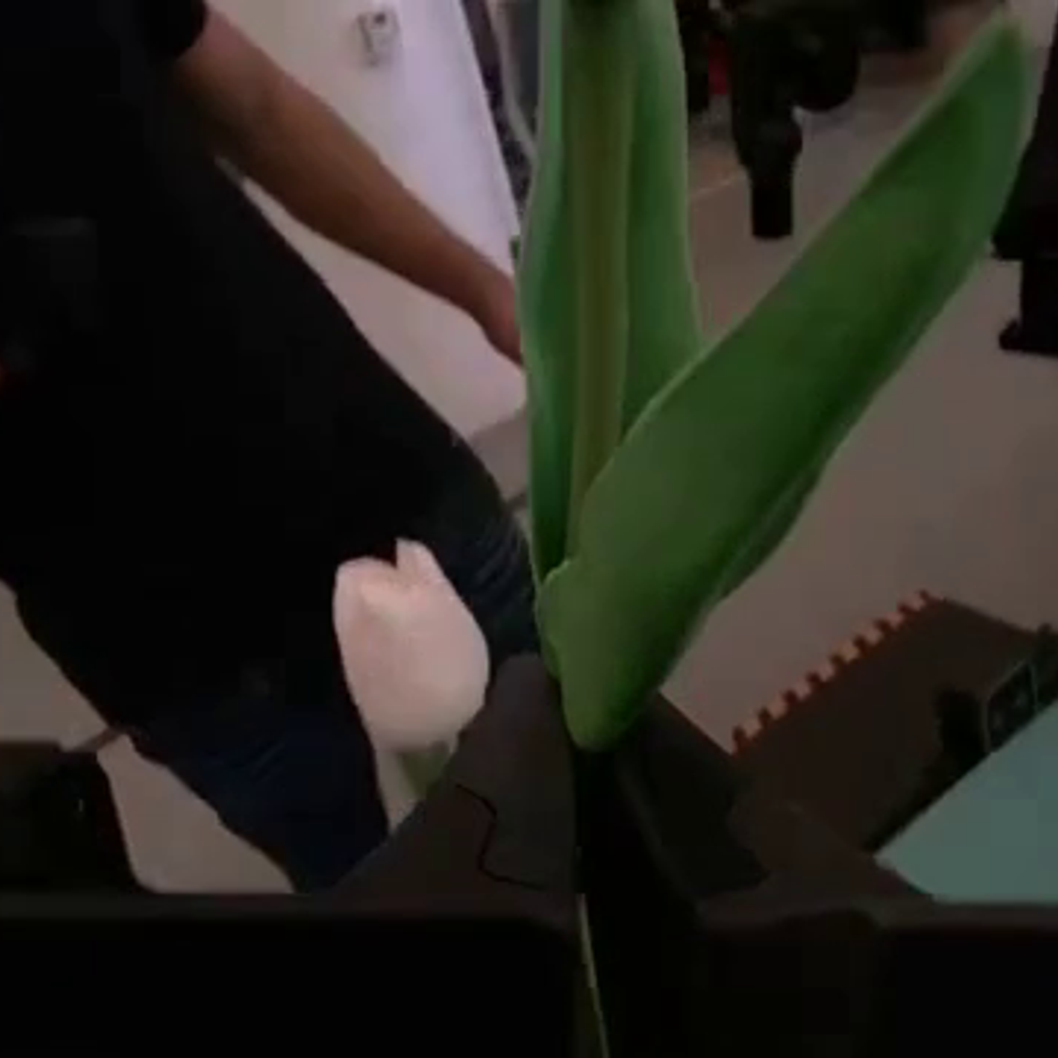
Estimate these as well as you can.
**Which side of the photo is the leaf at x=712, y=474 on, right or left?
Options: left | right**
right

**Once the photo is flipped top to bottom, which side of the frame holds the leaf, left or right?
Options: left | right**
right

